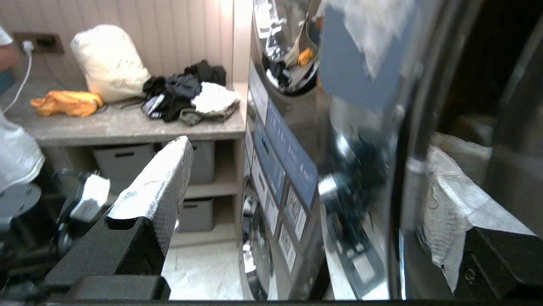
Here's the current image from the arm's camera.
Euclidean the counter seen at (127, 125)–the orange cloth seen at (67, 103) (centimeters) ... 25.8
